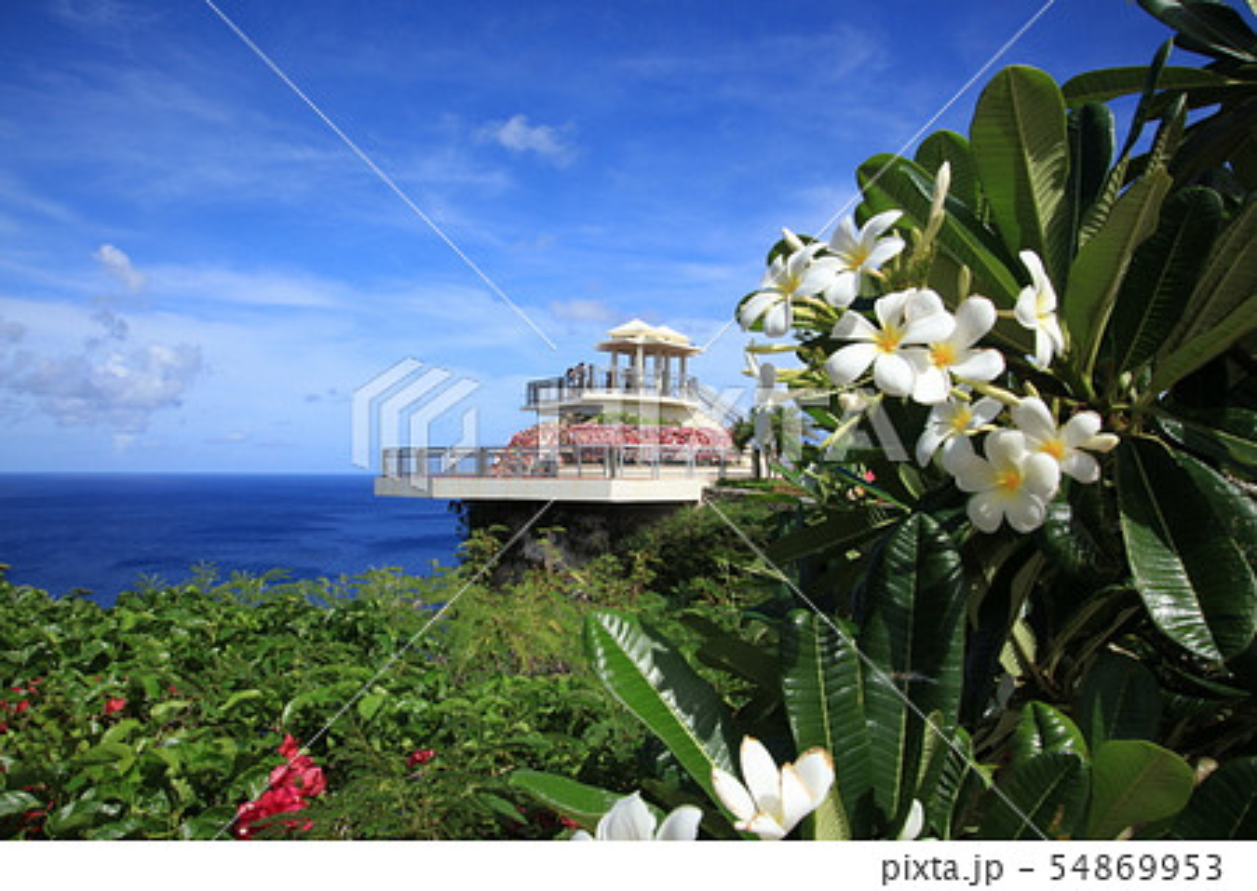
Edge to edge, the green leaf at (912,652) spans 0.073m.
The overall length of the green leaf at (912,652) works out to 0.223m.
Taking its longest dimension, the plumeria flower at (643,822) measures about 0.084m.
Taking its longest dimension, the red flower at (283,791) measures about 0.101m.
